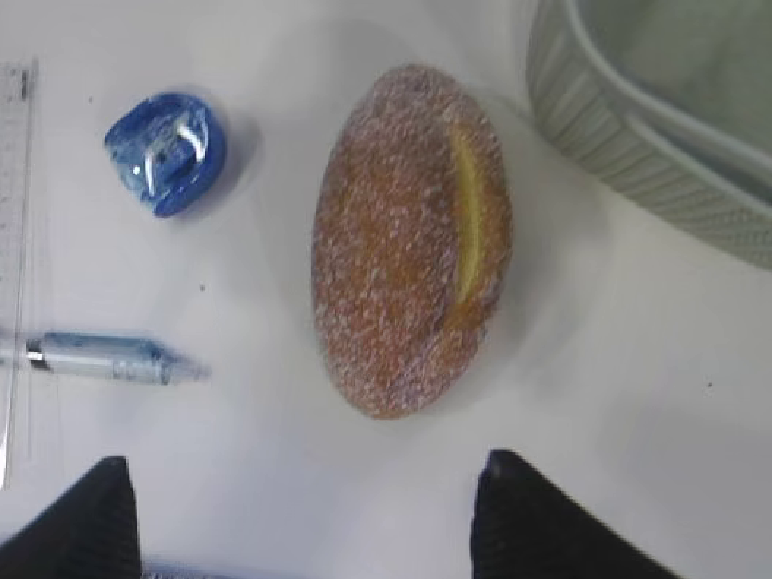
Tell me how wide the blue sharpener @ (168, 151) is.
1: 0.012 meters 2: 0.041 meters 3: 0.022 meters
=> 2
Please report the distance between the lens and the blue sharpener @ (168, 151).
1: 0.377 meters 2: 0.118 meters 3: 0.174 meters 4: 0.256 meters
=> 4
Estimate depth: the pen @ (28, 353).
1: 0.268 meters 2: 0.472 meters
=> 1
